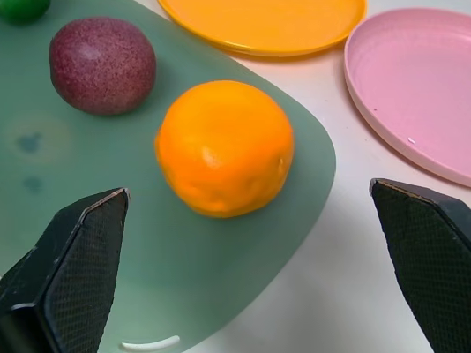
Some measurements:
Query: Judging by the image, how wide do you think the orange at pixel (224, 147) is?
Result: 7 centimetres.
